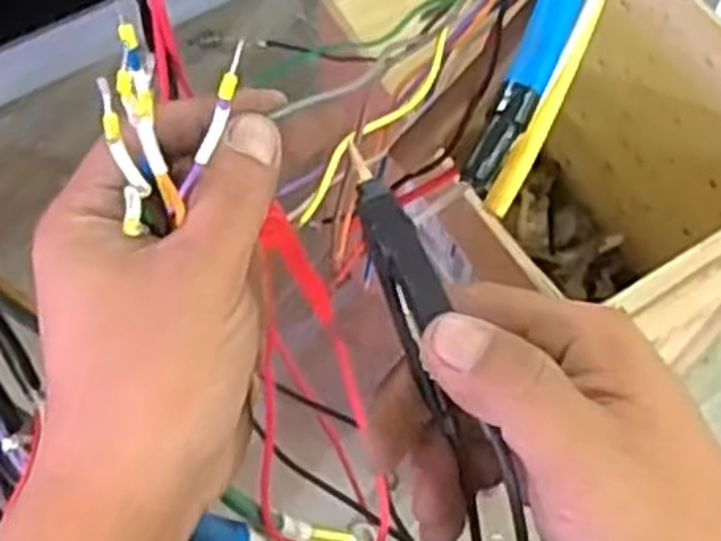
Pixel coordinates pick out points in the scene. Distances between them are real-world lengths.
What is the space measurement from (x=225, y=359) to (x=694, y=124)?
726mm

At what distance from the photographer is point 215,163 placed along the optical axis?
27.5 centimetres

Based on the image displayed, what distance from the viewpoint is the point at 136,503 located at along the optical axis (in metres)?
0.274

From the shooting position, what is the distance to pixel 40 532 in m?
0.271

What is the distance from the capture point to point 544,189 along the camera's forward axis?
1142 mm

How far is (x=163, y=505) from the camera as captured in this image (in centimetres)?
27.8

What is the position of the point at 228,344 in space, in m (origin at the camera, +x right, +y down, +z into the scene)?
(-0.037, 0.020, 0.279)

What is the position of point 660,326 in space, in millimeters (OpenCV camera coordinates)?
(286, 51, 921)

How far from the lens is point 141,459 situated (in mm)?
272

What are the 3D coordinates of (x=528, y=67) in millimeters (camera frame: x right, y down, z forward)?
(63, -76, 352)

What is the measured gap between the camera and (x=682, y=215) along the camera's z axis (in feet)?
3.263

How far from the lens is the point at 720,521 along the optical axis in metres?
0.255

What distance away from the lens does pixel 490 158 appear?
341mm
